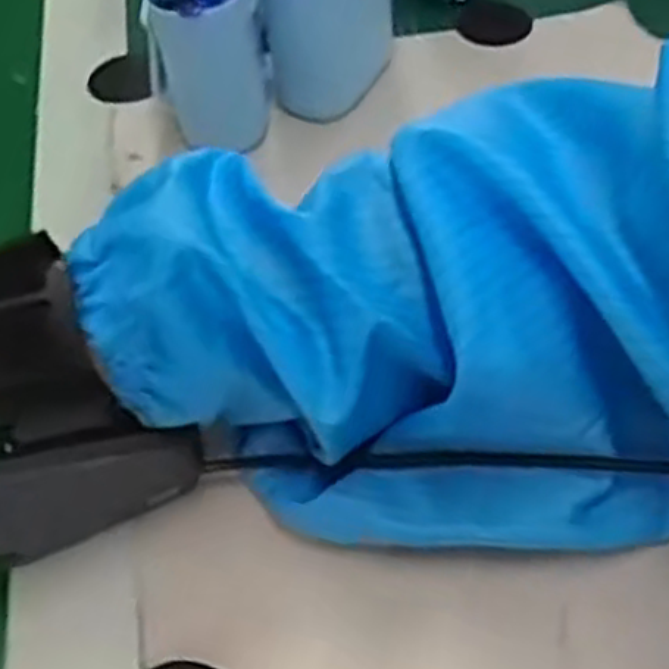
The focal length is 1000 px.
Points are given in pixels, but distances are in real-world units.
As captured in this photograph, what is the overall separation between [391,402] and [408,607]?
62 mm

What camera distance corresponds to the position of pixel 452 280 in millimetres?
281

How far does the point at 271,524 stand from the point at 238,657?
4.2 cm

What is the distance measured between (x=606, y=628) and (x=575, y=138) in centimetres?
15.2

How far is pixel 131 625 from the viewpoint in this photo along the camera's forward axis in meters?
0.31

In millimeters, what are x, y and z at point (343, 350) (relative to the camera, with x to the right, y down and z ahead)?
(3, 4, 285)

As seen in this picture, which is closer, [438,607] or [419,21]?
[438,607]

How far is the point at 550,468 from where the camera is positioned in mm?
307

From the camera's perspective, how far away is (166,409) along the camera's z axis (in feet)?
1.00

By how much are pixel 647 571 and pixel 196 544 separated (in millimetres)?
140

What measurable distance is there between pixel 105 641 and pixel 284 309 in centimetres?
11.1

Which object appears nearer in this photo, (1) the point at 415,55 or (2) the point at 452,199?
(2) the point at 452,199

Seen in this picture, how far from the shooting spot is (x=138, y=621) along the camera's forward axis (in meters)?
0.31

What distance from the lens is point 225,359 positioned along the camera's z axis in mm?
294

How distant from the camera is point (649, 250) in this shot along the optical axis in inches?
10.94

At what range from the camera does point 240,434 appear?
1.088ft

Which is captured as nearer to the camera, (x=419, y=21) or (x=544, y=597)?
(x=544, y=597)

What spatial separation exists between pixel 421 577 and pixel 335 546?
0.093ft

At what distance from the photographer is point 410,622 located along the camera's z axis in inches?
11.96

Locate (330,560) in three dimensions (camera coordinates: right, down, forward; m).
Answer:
(-0.001, 0.070, 0.316)

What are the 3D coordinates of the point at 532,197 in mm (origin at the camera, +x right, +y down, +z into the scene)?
(57, -39, 280)
